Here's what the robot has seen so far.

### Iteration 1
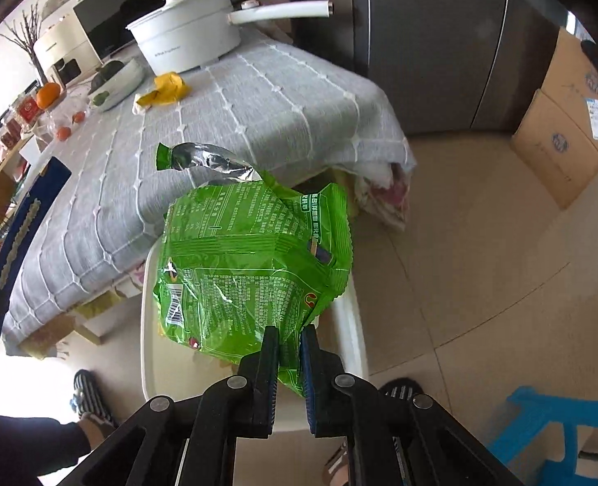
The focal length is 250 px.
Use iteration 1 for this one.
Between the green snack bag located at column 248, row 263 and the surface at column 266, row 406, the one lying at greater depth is the green snack bag located at column 248, row 263.

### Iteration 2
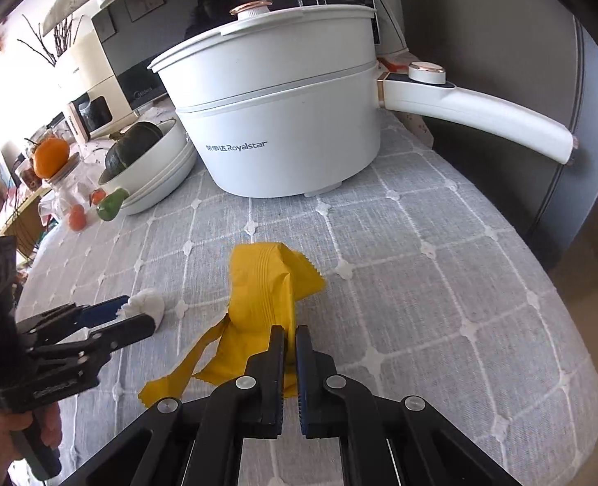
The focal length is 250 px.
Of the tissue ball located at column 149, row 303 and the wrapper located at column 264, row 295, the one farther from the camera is the tissue ball.
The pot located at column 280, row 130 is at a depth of 7.2 in.
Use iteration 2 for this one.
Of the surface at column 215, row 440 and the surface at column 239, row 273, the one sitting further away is the surface at column 239, row 273.
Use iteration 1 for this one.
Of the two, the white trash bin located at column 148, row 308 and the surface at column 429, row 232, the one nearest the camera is the white trash bin located at column 148, row 308.
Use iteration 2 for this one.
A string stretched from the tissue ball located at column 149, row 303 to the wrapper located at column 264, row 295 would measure 5.2 in.
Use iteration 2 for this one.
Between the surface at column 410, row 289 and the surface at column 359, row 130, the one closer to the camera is the surface at column 410, row 289.
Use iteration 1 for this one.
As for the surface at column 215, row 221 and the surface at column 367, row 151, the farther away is the surface at column 367, row 151.
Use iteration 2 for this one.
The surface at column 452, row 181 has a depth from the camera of 8.9 in.
